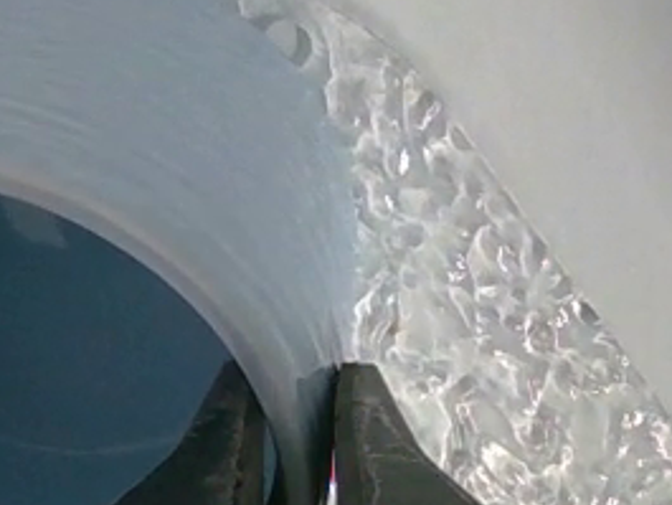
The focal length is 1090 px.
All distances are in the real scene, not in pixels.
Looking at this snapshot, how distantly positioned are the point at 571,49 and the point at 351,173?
45mm

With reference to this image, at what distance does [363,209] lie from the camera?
0.677 ft

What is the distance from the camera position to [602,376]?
0.710 ft

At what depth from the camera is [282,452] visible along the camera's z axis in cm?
12.0

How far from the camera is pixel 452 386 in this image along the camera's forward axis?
22.0 centimetres

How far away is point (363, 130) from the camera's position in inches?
7.88

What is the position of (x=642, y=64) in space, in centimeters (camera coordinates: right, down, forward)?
(5.4, -3.3, 19.2)

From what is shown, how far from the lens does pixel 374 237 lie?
209 mm

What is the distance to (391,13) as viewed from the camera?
19.2cm

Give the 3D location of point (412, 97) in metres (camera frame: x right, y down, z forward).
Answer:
(0.014, -0.028, 0.198)

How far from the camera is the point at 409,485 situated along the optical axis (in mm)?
97

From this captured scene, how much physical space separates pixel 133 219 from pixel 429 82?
9.6 cm

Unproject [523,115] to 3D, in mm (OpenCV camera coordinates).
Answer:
(34, -25, 198)

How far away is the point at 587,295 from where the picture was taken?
0.210 metres
